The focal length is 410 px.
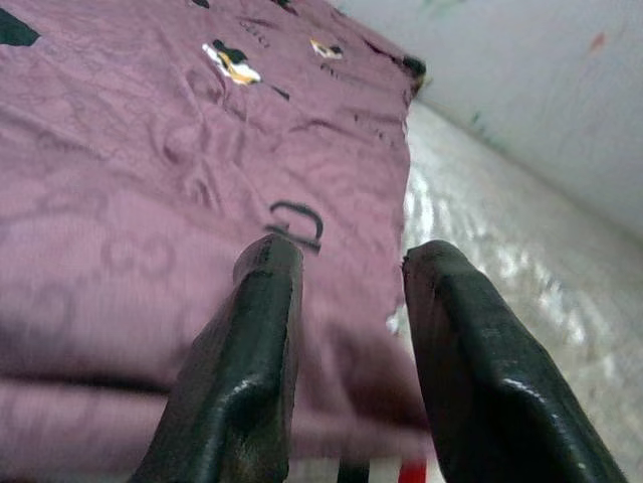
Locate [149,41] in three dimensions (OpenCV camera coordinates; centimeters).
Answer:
(-19.0, -21.4, 45.0)

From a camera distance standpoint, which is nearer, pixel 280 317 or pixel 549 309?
pixel 280 317

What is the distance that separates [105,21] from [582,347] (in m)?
0.628

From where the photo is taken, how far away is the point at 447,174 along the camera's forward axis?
2.495 ft

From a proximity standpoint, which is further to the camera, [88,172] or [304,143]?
[304,143]

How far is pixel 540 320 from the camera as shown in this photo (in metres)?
0.463

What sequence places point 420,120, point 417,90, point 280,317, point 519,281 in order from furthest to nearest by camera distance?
1. point 417,90
2. point 420,120
3. point 519,281
4. point 280,317

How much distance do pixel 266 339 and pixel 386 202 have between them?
0.347 m

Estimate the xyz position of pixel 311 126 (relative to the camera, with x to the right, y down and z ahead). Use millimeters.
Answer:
(-14, -137, 508)

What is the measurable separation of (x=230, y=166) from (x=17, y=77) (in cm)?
14.8

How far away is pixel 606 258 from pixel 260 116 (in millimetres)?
845

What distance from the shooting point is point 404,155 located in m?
0.652

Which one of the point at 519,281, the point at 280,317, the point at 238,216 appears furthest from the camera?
the point at 519,281

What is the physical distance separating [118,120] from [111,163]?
65mm

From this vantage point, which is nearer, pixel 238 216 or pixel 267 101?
pixel 238 216

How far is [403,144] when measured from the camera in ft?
2.258

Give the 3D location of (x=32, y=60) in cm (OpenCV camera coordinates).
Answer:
(-21.3, -12.9, 30.3)

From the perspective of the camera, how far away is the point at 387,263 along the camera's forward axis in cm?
31.1

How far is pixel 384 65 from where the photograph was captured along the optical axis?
111.7 centimetres

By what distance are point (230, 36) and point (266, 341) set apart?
2.286 feet

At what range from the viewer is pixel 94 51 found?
369mm

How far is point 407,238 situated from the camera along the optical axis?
17.74 inches

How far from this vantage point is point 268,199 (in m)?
0.308
